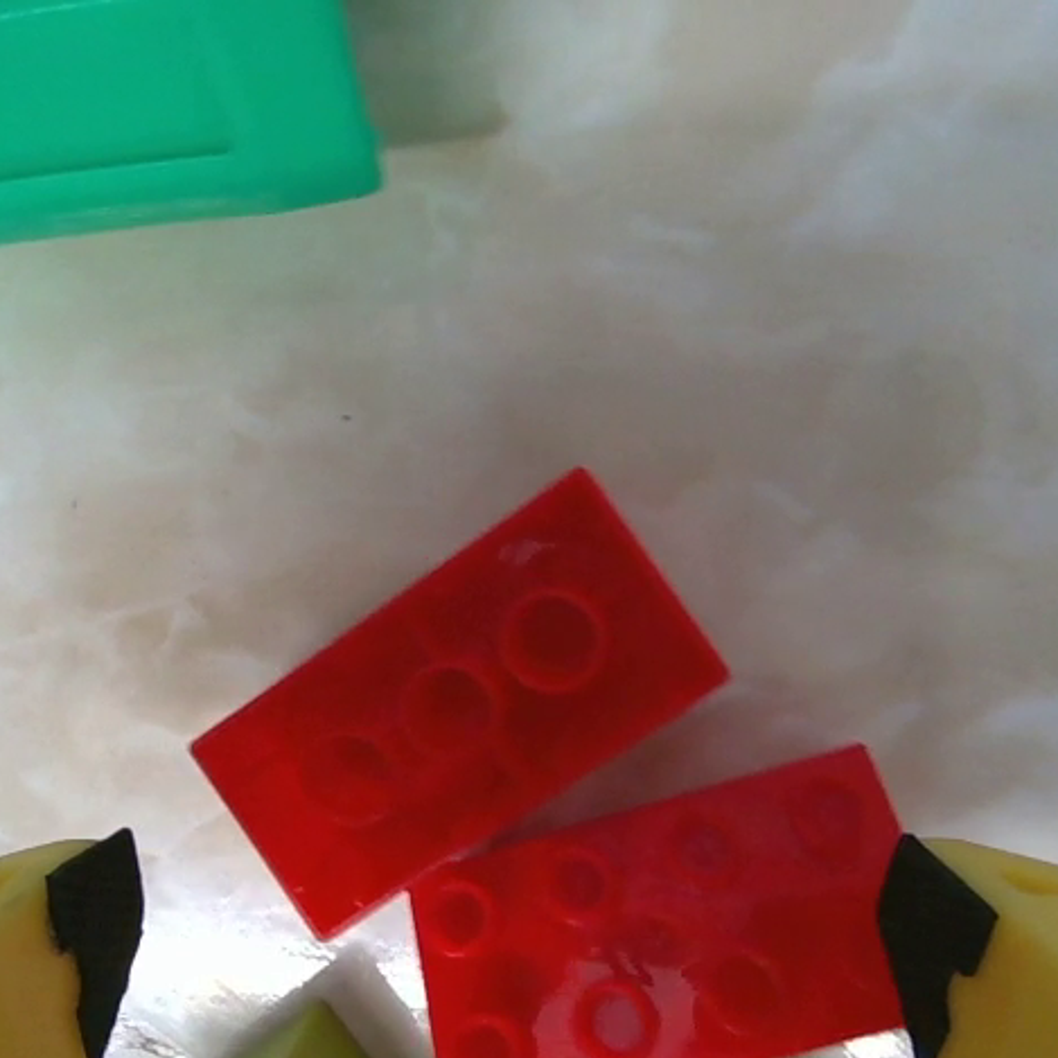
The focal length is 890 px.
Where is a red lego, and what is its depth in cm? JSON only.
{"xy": [542, 648], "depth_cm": 11.2}
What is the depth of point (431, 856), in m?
0.114
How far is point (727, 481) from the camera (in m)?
0.129
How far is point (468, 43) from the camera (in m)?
0.131
